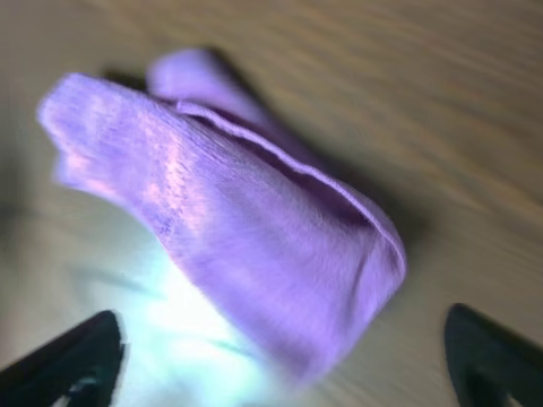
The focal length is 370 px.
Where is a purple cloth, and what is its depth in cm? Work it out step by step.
Position in the image: (283, 243)
Endpoints: (86, 76), (373, 318)
Apparent size = √((373 - 86)² + (318 - 76)²) = 375 px
Real size ≈ 27.6 cm
Distance = focal length · real size / apparent size = 370 · 27.6 / 375 = 27.2 cm
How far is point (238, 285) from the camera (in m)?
0.27
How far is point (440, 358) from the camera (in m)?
0.25
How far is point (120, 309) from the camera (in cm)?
32.5
